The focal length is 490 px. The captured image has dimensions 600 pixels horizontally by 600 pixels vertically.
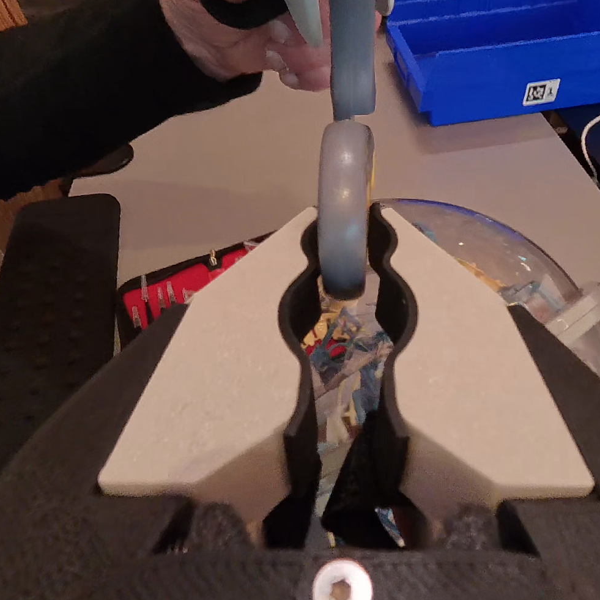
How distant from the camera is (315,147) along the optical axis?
0.587 meters

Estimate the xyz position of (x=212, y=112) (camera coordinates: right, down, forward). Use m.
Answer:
(-0.113, -0.261, 0.663)

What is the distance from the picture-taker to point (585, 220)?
46.0 centimetres

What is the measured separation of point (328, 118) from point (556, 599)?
63.3 cm

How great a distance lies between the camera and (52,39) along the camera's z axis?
318mm

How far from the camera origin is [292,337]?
0.089 metres

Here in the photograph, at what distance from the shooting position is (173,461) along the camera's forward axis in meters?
0.070

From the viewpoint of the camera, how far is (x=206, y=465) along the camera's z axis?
6.9cm

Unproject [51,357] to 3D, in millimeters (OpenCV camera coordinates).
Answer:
(-194, 41, 426)

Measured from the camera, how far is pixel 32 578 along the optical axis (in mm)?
60

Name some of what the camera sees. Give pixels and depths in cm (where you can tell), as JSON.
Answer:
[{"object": "red tool case", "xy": [174, 292]}, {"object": "grey desk", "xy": [460, 161], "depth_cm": 53.7}, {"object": "clear globe puzzle", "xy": [492, 276]}, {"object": "blue bin", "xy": [524, 41]}]

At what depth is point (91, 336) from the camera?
44.0 centimetres
